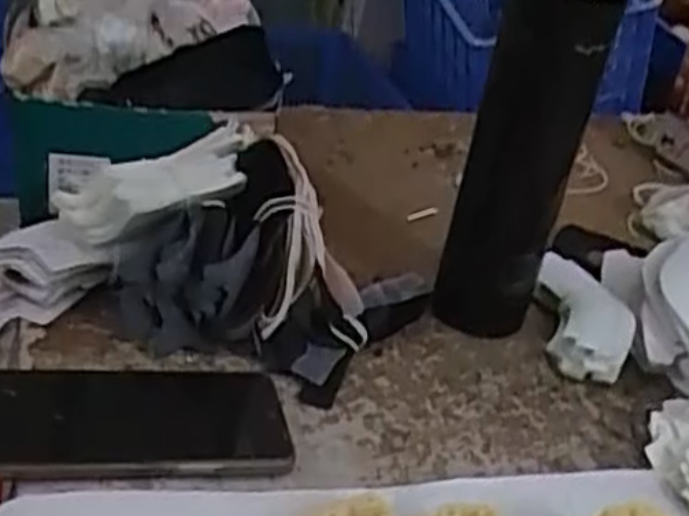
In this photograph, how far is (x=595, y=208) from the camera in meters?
0.860

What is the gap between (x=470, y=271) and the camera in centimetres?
64.2

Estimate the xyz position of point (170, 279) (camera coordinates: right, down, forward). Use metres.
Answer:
(-0.099, 0.012, 0.538)

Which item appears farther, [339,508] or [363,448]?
[363,448]

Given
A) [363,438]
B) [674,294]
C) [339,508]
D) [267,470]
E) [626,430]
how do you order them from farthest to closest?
[674,294] > [626,430] > [363,438] > [267,470] > [339,508]

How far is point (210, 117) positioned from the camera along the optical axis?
639 millimetres

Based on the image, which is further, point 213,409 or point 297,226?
point 297,226

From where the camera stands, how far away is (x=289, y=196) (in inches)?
23.58

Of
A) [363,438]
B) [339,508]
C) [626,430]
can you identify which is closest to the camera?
[339,508]

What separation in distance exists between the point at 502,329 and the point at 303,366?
16.3 cm

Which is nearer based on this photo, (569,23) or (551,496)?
(551,496)

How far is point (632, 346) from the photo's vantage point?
63.0 centimetres

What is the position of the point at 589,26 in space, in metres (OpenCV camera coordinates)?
(0.137, -0.130, 0.557)

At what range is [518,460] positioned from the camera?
1.731 ft

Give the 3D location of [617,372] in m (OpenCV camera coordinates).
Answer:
(0.169, 0.072, 0.605)

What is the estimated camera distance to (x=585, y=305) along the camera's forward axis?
66.0 cm

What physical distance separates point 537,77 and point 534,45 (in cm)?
1.8

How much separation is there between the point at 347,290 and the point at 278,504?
0.608 feet

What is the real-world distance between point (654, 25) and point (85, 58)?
2146 mm

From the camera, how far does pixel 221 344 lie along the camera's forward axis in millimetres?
560

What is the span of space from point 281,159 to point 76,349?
19.9 cm

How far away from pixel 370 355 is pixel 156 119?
209mm

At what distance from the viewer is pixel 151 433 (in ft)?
1.646
